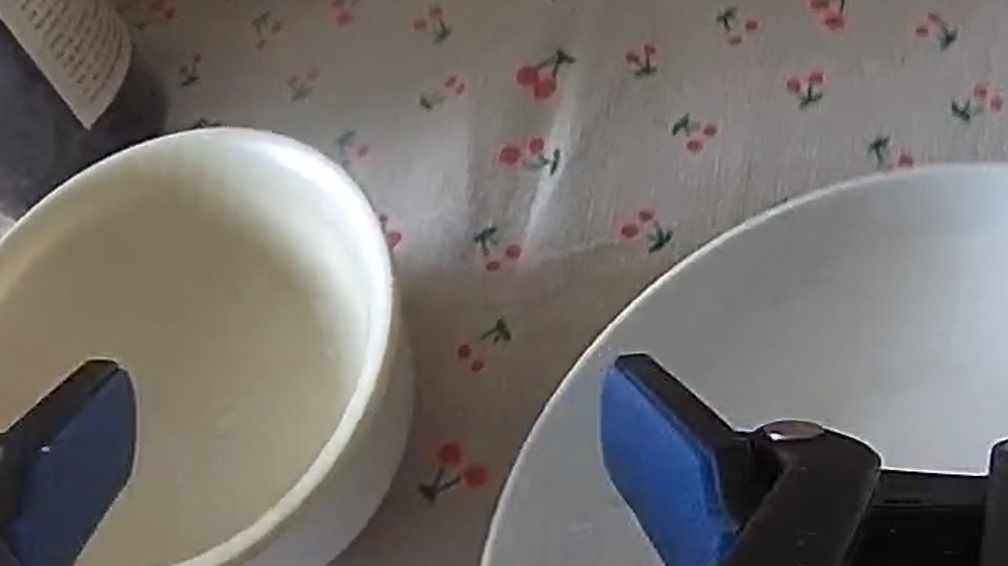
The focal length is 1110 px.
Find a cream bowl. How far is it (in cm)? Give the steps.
Position in the image: (222, 265)
Endpoints: (55, 191), (338, 553)
Size in the image = √((338 − 55)² + (553 − 191)²) = 459 px
True size ≈ 9.1 cm
Distance from the camera = focal length × true size ÷ size in the image = 1110 × 9.1 ÷ 459 = 22.0 cm
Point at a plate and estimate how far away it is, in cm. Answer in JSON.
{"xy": [921, 311], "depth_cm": 20.7}
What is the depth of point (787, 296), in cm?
21.1
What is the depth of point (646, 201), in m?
0.269
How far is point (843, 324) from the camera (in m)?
0.211
